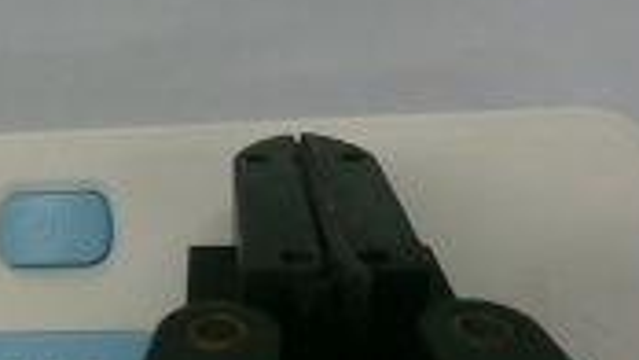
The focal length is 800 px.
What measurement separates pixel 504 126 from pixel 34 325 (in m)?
0.077

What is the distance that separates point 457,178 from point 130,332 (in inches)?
2.14

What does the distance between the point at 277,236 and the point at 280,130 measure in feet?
0.126

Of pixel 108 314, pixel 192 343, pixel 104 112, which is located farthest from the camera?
pixel 104 112

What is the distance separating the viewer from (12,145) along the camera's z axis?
0.122m

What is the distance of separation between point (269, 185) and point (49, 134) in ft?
0.161

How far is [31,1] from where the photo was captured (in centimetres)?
15.4

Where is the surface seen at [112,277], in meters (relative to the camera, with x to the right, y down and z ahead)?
(-0.032, 0.015, 0.120)

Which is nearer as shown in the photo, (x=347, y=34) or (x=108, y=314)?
(x=108, y=314)

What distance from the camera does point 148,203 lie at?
0.121 meters

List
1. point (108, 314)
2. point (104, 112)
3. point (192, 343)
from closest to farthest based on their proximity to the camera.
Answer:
point (192, 343) < point (108, 314) < point (104, 112)

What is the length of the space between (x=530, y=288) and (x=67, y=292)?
0.069 metres

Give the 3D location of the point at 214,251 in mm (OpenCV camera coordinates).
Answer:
(-12, 8, 92)

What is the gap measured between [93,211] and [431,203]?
2.01 inches

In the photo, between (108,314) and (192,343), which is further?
(108,314)

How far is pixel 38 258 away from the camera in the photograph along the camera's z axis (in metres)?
0.119

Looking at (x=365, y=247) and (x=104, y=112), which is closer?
(x=365, y=247)

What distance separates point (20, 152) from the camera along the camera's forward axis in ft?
0.400

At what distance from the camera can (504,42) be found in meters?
0.152

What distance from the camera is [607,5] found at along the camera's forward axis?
0.153 m

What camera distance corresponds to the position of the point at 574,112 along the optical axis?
0.401 feet

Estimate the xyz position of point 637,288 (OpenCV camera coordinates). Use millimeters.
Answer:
(45, 15, 120)

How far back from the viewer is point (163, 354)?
0.224ft
